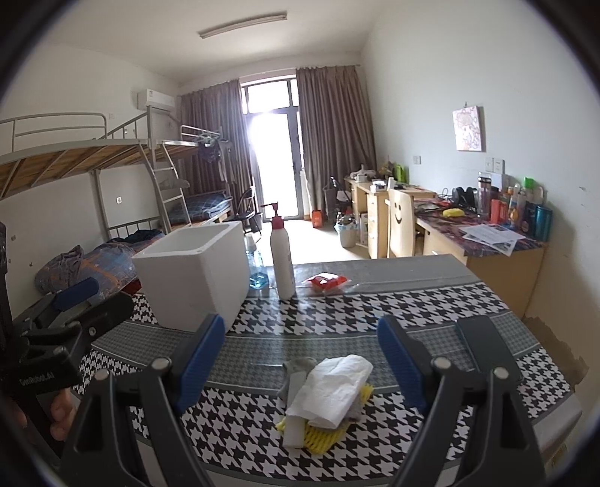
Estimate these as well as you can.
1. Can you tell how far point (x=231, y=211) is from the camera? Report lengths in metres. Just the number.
3.731
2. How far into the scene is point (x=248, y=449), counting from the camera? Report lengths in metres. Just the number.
0.183
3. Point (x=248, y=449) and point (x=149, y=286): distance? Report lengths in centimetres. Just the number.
31.9
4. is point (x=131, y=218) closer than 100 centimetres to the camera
no
